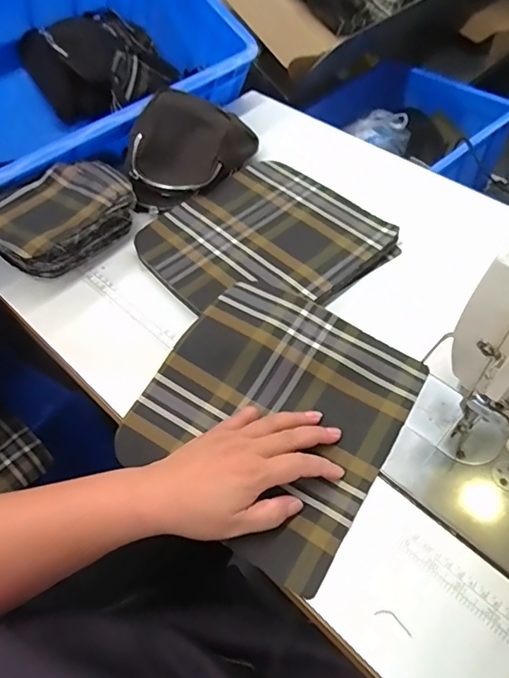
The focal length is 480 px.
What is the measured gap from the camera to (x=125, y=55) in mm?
837

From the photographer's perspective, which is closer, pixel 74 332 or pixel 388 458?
pixel 388 458

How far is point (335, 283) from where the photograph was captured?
0.535 m

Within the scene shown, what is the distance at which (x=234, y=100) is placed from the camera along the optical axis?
84.4cm

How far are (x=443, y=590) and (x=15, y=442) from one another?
57.9cm

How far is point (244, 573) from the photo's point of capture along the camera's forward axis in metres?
0.479

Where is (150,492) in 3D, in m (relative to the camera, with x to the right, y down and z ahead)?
(-0.081, 0.121, 0.375)

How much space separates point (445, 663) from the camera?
1.112ft

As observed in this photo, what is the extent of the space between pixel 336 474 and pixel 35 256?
394 mm

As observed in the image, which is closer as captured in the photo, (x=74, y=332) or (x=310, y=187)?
(x=74, y=332)

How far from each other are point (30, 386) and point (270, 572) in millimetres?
537

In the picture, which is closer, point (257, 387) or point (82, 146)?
point (257, 387)

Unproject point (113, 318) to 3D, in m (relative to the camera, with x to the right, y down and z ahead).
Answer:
(-0.171, -0.024, 0.581)

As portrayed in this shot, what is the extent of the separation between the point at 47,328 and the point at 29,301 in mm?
45

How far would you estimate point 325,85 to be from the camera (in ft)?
3.703

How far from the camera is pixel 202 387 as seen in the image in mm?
476

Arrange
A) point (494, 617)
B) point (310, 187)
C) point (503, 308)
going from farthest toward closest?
point (310, 187), point (494, 617), point (503, 308)

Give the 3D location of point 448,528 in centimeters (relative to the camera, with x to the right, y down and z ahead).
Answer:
(16.1, 15.7, 39.6)

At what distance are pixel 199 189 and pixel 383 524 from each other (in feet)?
1.526

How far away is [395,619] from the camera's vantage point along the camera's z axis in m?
0.357

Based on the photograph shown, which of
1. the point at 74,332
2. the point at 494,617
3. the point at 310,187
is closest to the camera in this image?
the point at 494,617

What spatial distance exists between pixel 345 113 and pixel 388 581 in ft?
3.796

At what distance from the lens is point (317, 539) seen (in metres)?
0.389
